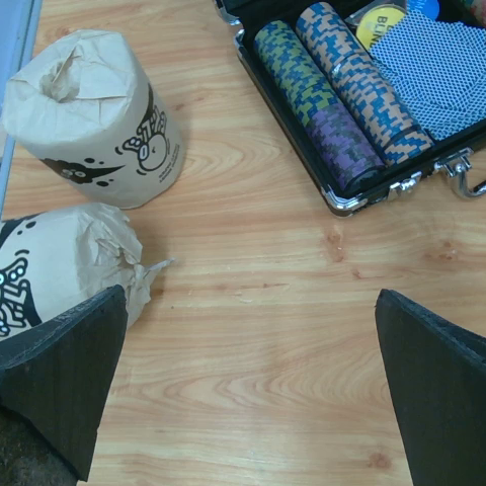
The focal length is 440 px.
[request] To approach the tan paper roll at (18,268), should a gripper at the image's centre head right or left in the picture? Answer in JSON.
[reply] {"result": "left"}
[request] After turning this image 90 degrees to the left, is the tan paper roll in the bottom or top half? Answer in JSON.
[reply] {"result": "bottom"}
